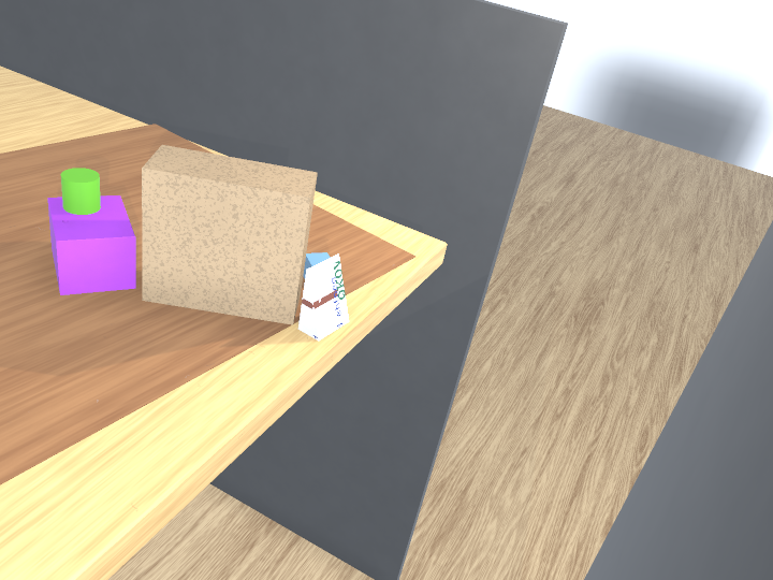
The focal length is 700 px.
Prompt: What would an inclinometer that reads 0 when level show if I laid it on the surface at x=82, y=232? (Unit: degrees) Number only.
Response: 0

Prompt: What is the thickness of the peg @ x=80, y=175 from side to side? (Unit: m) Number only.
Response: 0.030

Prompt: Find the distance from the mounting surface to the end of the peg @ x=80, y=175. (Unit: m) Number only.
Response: 0.030

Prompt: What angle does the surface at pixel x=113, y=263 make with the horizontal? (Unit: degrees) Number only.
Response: 90

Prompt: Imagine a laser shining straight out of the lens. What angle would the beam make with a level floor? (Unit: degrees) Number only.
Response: 31

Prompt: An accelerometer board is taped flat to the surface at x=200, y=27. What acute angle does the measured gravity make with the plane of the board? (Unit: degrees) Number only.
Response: 0

